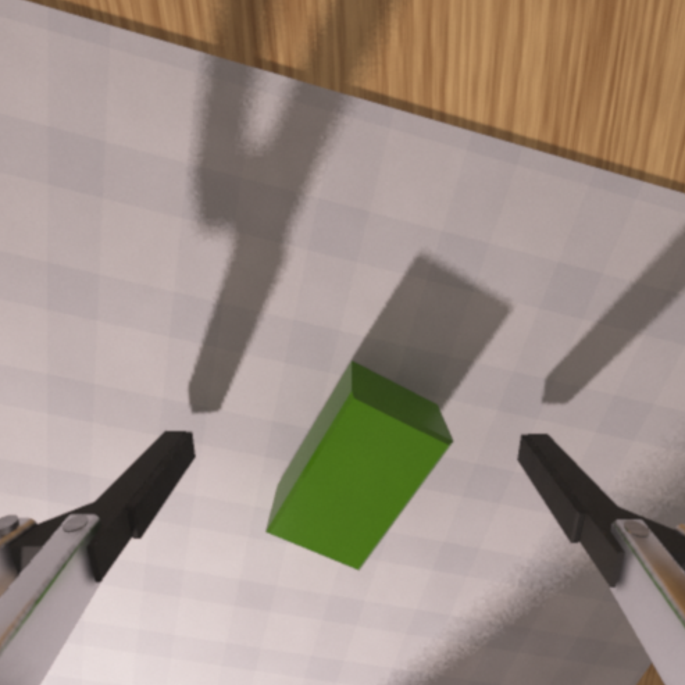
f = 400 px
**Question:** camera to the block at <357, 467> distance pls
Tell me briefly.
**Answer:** About 11.5cm from the camera.

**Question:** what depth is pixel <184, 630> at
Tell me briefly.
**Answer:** Close to 17.1cm.

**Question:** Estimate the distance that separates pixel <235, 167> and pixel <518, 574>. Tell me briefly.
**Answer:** roughly 18.0cm

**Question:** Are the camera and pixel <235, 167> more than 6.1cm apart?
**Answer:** yes

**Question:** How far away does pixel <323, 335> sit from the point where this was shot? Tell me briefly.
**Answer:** About 12.8cm.

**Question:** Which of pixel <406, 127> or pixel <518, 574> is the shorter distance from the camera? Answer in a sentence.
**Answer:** I'd say pixel <406, 127>.

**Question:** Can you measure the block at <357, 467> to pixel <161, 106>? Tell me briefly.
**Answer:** About 11.1cm apart.

